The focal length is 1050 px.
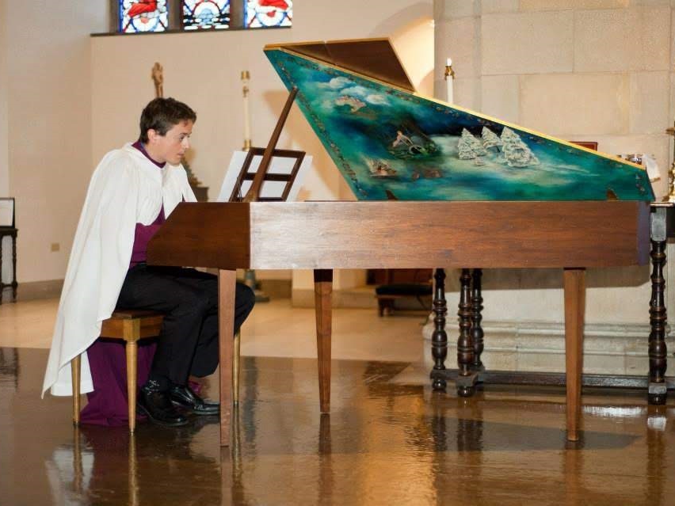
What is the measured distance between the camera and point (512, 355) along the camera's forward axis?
563cm

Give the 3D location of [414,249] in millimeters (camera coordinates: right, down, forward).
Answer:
(282, -14, 3834)

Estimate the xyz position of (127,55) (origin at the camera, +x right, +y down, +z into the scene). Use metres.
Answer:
(-2.48, -2.34, 12.47)

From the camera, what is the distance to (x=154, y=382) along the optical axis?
178 inches

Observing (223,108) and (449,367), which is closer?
(449,367)

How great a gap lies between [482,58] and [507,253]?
2137mm

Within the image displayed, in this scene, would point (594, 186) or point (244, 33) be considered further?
point (244, 33)

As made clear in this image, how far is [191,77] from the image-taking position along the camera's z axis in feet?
39.9

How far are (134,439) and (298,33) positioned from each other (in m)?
7.24

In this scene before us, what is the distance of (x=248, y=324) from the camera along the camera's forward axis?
29.6 feet

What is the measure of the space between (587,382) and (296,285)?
18.5 feet

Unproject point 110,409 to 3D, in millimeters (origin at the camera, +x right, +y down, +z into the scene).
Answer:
(-979, 677, 4545)

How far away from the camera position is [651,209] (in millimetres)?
4901

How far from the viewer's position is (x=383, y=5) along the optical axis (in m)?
10.8

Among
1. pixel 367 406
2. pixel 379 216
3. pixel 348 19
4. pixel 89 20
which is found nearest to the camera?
pixel 379 216

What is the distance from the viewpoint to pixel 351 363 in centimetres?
650

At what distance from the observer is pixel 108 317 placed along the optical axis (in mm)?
4318

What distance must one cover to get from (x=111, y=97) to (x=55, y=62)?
77 centimetres

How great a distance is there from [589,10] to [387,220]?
94.7 inches

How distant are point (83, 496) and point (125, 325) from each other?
1.07m

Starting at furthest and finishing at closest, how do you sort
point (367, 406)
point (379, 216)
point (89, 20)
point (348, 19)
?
point (89, 20)
point (348, 19)
point (367, 406)
point (379, 216)

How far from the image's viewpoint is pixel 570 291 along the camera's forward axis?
4.03 metres

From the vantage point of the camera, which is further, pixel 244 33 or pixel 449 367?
pixel 244 33
